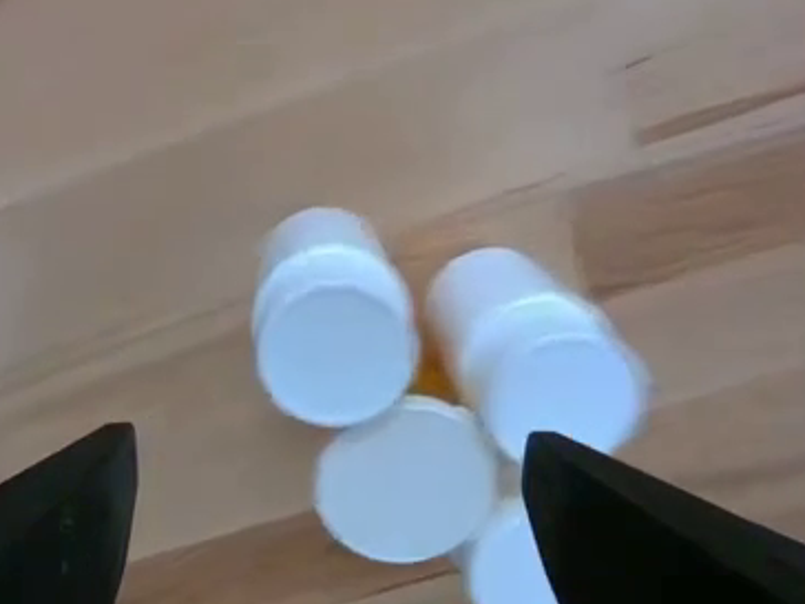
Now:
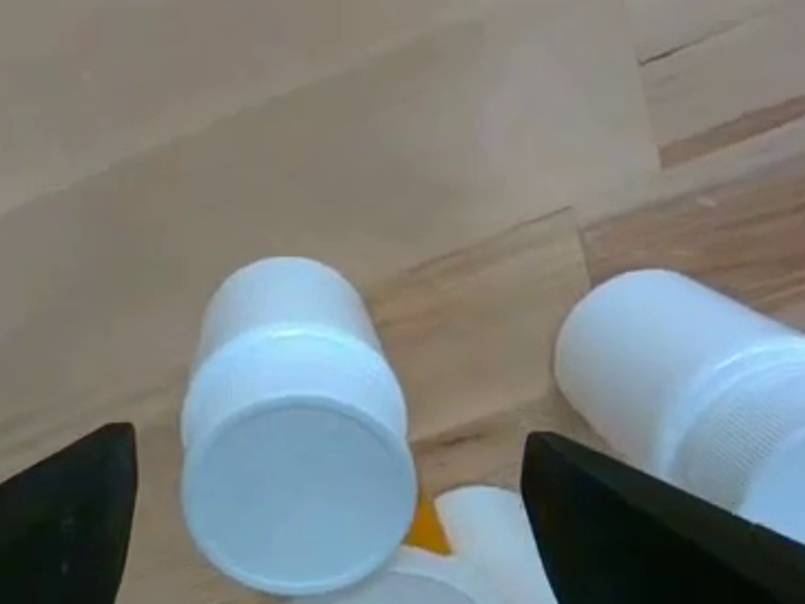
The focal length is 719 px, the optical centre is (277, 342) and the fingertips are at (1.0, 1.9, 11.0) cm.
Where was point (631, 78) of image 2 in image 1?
[609, 81]
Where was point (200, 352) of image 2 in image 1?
[261, 272]
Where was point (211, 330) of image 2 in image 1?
[276, 251]
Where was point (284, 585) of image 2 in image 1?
[339, 415]
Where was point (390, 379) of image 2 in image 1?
[399, 288]
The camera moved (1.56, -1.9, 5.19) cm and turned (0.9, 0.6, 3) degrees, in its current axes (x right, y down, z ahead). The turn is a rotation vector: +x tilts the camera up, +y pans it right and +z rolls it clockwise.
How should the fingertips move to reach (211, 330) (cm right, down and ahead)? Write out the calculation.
Same point in image 1: (276, 251)
Lens distortion: small
With the camera's turn undone = (276, 251) rotated by (-0.9, -0.6, -3) degrees = (264, 263)
Shift in y = 263 - 330 = -67 px
Pixels from centre = 263 - 342 = -79 px
Depth = (focal length * move down - pixels from centre * move ahead) / shift = (719 * (-1.9) - (-79) * 5.19) / (-67) = (-1366.1 - (-410.01)) / (-67) = -956.09 / (-67) = 14.3 cm
Right of the camera = (x - centre x) * depth / focal length = (211 - 277) * 14.3 / 719 = -1.3 cm
Down from the camera = (y - centre y) * depth / focal length = (330 - 342) * 14.3 / 719 = -0.2 cm
From the fingertips = (right, down, depth) - fingertips = (-1.3, -0.2, 14.3) - (1.0, 1.9, 11.0) = (-2.3, -2.1, 3.3) cm
Would closing now pinch that exact spot? no
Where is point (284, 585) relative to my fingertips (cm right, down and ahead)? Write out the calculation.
Same point in image 1: (339, 415)
Lens distortion: small
With the camera's turn undone = (339, 415) rotated by (-0.9, -0.6, -3) degrees = (336, 423)
Shift in y = 423 - 585 = -162 px
Pixels from centre = 423 - 342 = 81 px
Depth = (focal length * move down - pixels from centre * move ahead) / shift = (719 * (-1.9) - 81 * 5.19) / (-162) = (-1366.1 - 420.39) / (-162) = -1786.49 / (-162) = 11.0 cm
Right of the camera = (x - centre x) * depth / focal length = (284 - 277) * 11.0 / 719 = 0.1 cm
Down from the camera = (y - centre y) * depth / focal length = (585 - 342) * 11.0 / 719 = 3.7 cm
From the fingertips = (right, down, depth) - fingertips = (0.1, 3.7, 11.0) - (1.0, 1.9, 11.0) = (-0.9, 1.8, 0.0) cm
Would closing now pinch that exact spot? maybe
